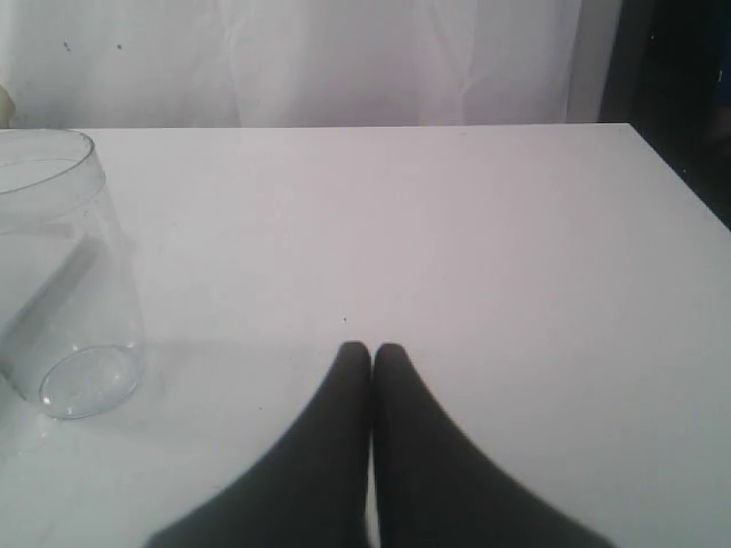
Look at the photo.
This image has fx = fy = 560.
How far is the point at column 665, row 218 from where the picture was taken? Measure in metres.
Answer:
The camera is 0.43 m from the point at column 665, row 218.
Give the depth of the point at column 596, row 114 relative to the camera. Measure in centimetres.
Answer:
65 cm or so.
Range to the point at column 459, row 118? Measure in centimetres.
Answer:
The camera is 66 cm from the point at column 459, row 118.
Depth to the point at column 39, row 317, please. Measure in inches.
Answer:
The camera is 10 in from the point at column 39, row 317.
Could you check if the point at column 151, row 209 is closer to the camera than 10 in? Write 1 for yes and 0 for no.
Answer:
0
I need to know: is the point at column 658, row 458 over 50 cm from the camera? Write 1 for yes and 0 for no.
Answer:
0
